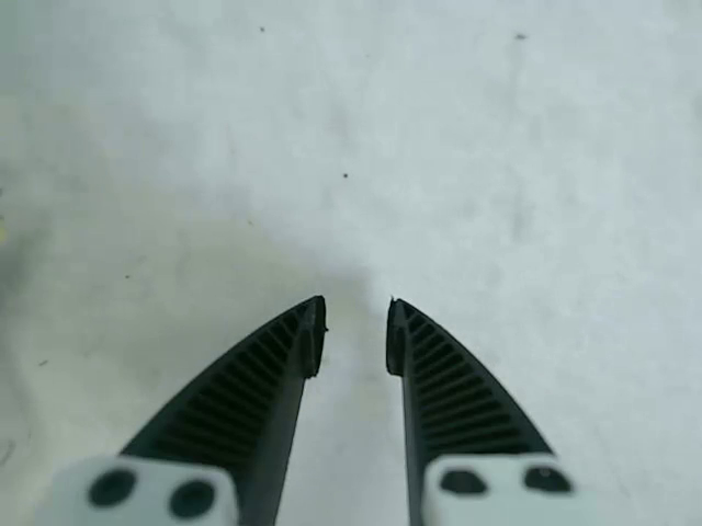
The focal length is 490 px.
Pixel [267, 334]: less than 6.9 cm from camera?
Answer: no
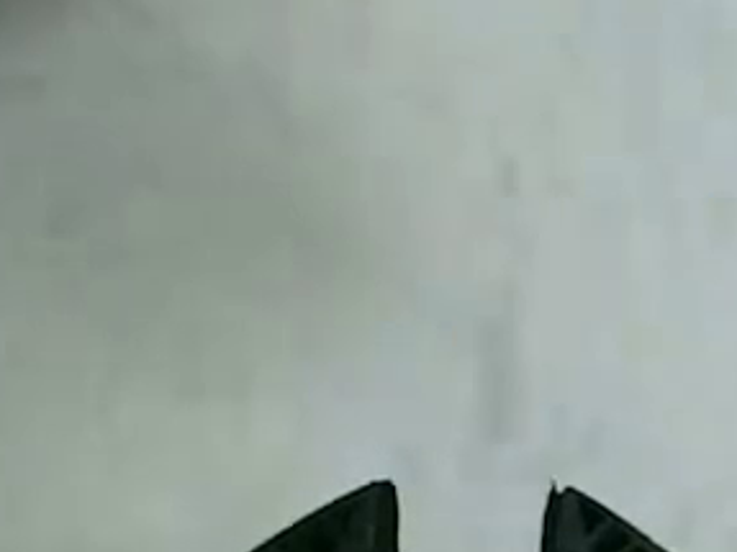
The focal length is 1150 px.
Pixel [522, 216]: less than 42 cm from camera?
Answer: yes
